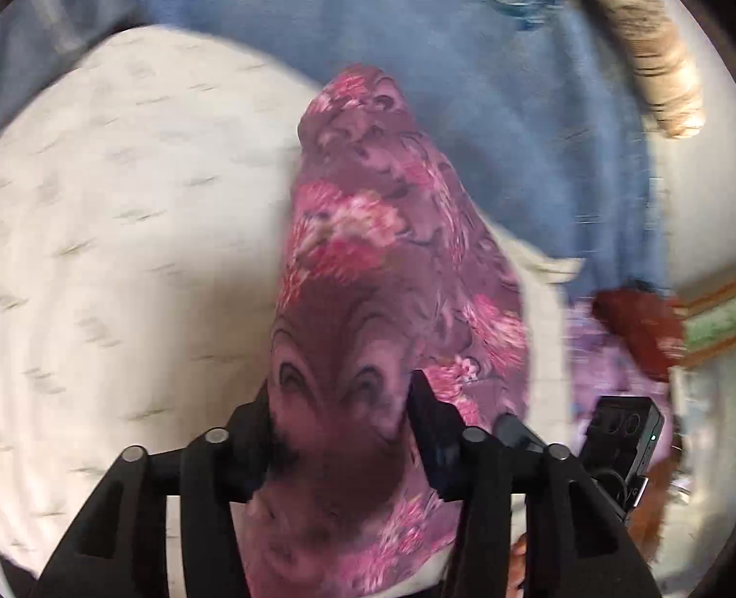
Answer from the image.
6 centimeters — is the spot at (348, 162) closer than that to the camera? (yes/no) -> no
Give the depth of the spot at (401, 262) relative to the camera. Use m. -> 0.101
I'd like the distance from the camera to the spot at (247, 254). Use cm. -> 16.6
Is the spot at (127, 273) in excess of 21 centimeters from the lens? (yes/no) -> no
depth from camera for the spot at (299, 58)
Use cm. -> 23.0
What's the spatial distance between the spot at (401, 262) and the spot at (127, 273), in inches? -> 5.4
